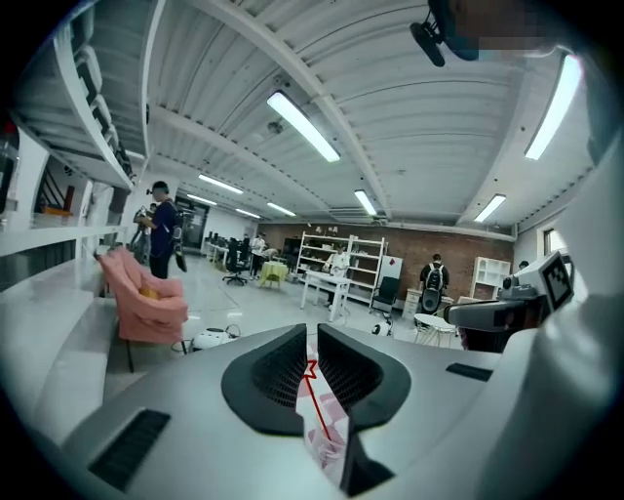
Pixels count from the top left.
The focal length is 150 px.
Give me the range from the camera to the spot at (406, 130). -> 139.3 cm
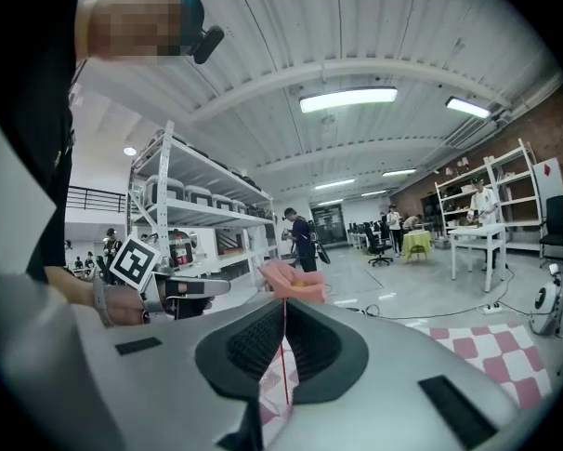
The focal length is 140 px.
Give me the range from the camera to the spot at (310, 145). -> 276.2 cm
